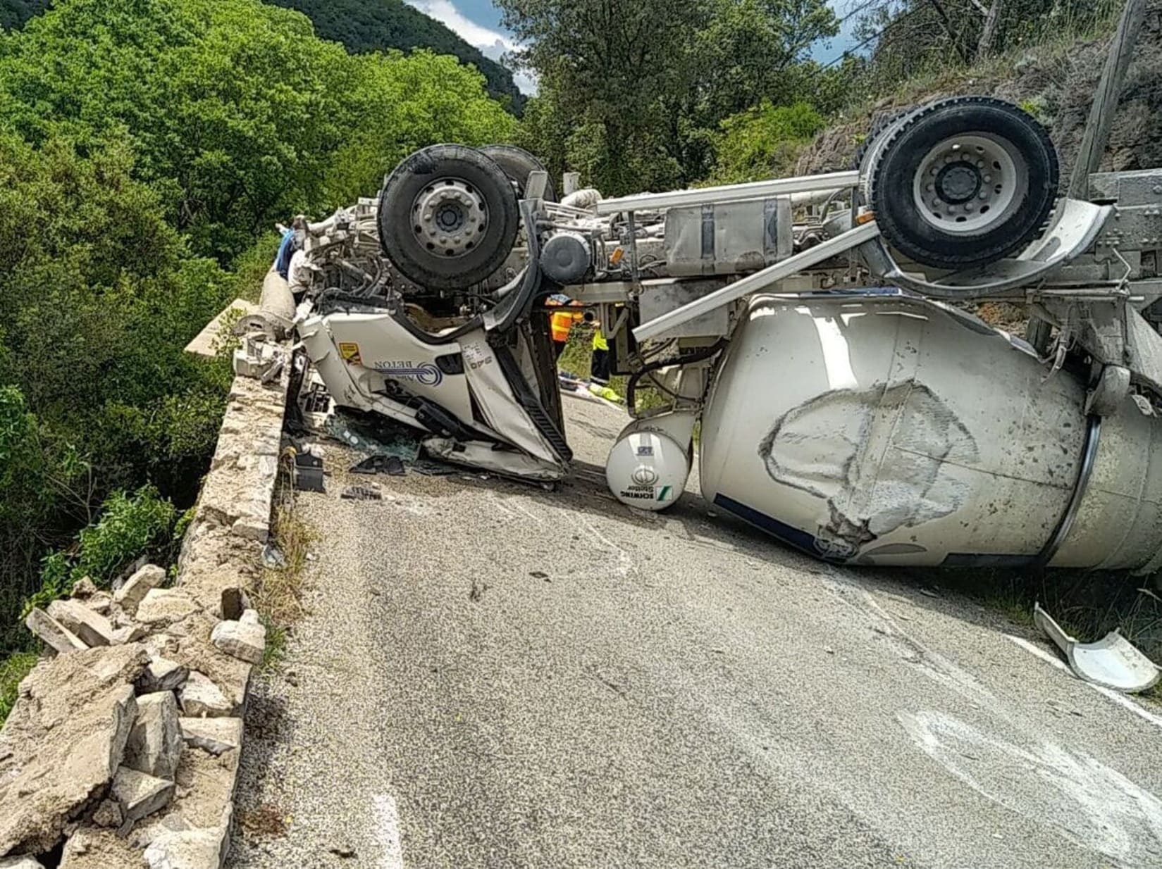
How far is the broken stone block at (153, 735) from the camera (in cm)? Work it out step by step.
Edges: (170, 690), (150, 775)
Physical size ≈ 23.8 cm
Apparent size = sqrt((170 - 150)^2 + (775 - 690)^2) = 87 px
Focal length ≈ 960 px
Depth = focal length * physical size / apparent size = 960 * 23.8 / 87 = 262.6 cm
